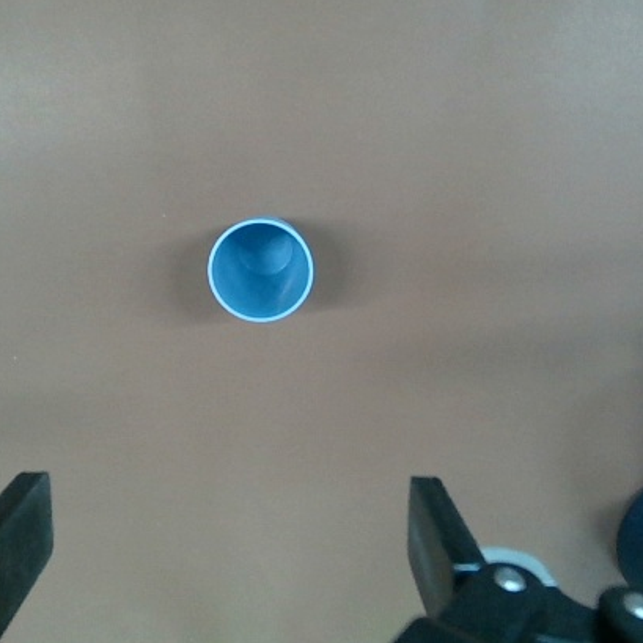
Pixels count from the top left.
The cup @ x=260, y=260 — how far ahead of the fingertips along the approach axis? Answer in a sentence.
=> For the fingertips to be even with the cup @ x=260, y=260, the arm must advance 398 mm.
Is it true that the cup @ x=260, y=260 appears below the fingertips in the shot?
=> No.
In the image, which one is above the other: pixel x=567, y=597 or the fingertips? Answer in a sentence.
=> In the image, the fingertips are above pixel x=567, y=597.
